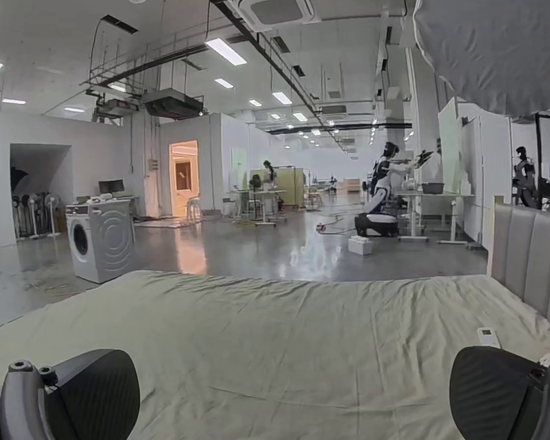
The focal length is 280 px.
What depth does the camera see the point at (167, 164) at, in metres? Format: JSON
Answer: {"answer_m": 7.712}
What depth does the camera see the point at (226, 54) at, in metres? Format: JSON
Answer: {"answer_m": 4.497}
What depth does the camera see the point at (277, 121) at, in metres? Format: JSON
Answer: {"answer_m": 7.674}
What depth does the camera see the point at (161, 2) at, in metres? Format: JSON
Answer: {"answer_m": 4.578}
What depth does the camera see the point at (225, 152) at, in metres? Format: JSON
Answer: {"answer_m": 7.263}
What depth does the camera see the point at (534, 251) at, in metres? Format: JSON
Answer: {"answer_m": 0.679}
